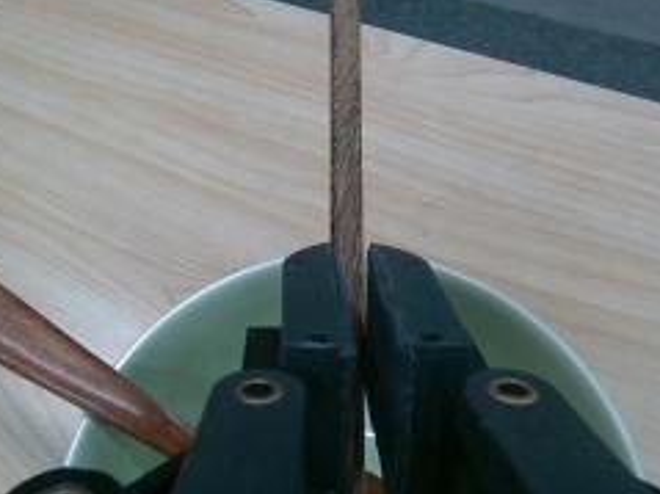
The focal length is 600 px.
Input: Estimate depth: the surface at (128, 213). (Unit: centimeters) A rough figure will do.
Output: It's 26 centimeters away.
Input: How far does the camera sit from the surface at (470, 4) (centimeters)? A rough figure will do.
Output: The surface at (470, 4) sits about 133 centimeters away.
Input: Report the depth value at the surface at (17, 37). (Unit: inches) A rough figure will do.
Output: The camera is 13 inches from the surface at (17, 37).
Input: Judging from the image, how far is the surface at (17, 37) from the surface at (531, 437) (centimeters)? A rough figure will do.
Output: Somewhere around 37 centimeters.
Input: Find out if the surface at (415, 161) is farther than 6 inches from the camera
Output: Yes
